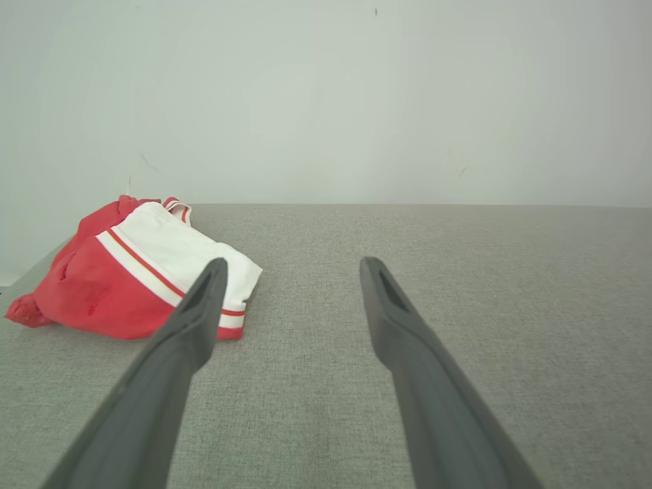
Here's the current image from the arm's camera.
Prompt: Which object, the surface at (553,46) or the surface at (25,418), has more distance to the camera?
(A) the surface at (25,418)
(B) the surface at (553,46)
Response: B

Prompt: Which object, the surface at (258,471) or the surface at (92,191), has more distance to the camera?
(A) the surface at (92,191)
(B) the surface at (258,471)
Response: A

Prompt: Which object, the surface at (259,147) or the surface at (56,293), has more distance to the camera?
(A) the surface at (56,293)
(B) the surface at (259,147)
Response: B

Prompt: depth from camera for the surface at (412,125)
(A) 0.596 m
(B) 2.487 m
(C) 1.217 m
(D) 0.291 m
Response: A

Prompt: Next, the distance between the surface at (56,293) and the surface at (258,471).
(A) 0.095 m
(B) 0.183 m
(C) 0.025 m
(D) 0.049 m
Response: B

